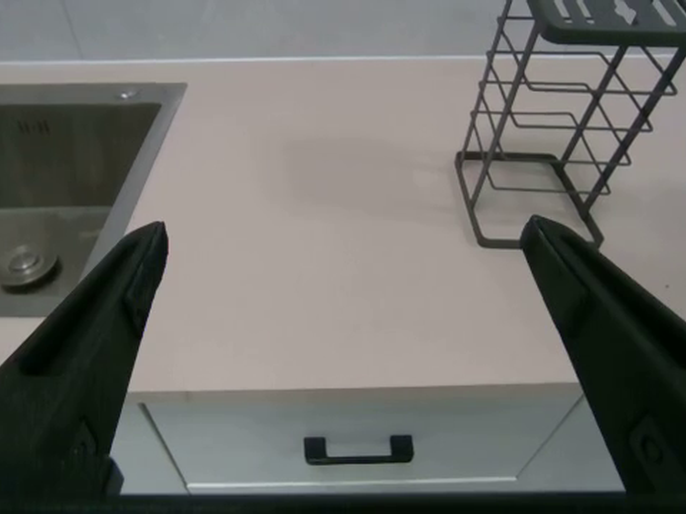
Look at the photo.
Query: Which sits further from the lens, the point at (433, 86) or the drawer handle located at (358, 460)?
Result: point at (433, 86)
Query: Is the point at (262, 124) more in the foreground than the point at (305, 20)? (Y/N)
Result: Y
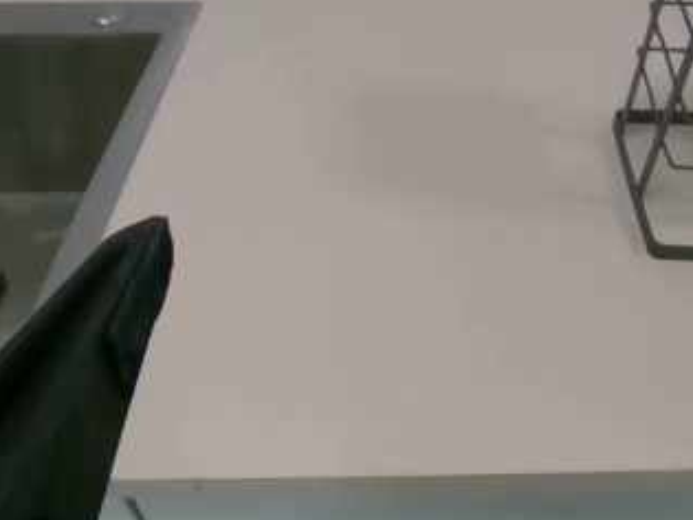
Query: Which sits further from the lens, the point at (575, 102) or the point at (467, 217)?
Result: point at (575, 102)
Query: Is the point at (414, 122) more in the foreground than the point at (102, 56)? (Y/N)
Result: Y
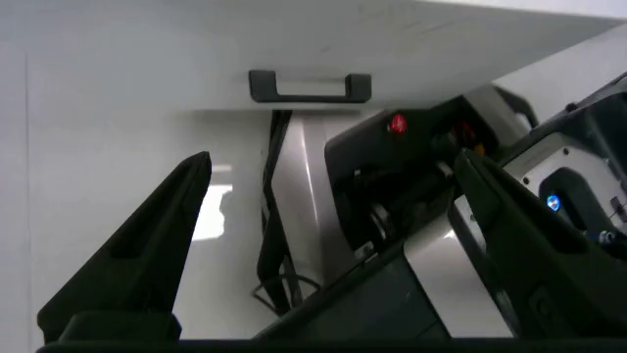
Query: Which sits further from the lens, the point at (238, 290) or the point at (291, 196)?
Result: point at (238, 290)
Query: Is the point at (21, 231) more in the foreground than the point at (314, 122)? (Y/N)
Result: N
